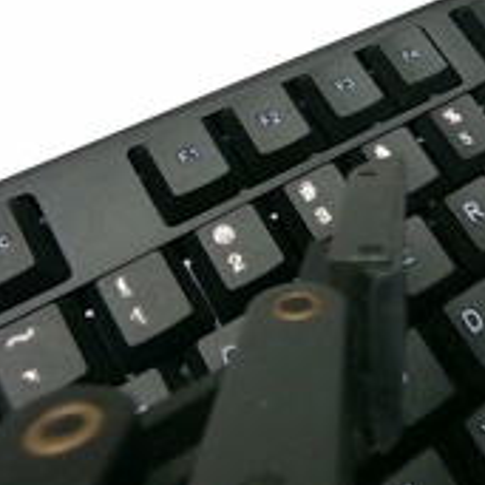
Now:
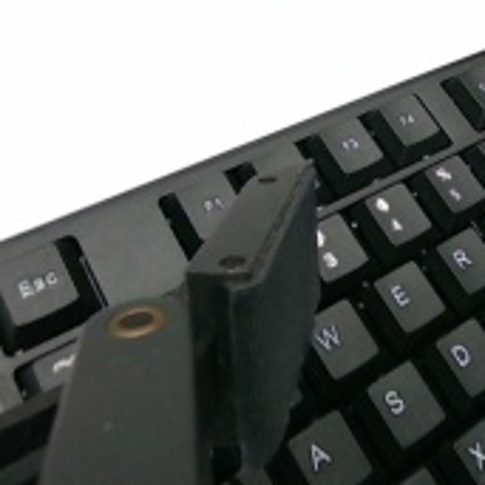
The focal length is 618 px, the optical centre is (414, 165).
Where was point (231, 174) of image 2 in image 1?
[208, 120]
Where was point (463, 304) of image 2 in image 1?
[476, 263]
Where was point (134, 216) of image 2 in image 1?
[100, 171]
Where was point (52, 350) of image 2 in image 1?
[5, 323]
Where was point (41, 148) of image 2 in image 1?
[4, 97]
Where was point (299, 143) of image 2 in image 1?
[287, 83]
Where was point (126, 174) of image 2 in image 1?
[99, 124]
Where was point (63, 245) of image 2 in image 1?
[18, 204]
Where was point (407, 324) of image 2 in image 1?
[411, 286]
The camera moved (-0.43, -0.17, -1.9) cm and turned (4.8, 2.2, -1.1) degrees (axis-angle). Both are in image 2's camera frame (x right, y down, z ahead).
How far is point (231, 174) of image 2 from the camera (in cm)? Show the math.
Match in image 1: (208, 120)
Lens distortion: small
With the camera's turn undone = (208, 120) rotated by (-4.8, -2.2, 1.1) degrees = (182, 167)
Disparity in x = 182 − 231 = -49 px
Pixels from centre = 182 − 414 = -232 px
Depth = (focal length × move right − pixels from centre × move ahead) ÷ disparity = (618 × (-0.43) − (-232) × (-1.9)) ÷ (-49) = (-265.74 − 440.8) ÷ (-49) = -706.54 ÷ (-49) = 14.4 cm
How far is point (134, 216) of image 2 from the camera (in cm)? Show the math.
Match in image 1: (100, 171)
Lens distortion: small
With the camera's turn undone = (100, 171) rotated by (-4.8, -2.2, 1.1) degrees = (68, 217)
Disparity in x = 68 − 134 = -66 px
Pixels from centre = 68 − 414 = -346 px
Depth = (focal length × move right − pixels from centre × move ahead) ÷ disparity = (618 × (-0.43) − (-346) × (-1.9)) ÷ (-66) = (-265.74 − 657.4) ÷ (-66) = -923.14 ÷ (-66) = 14.0 cm
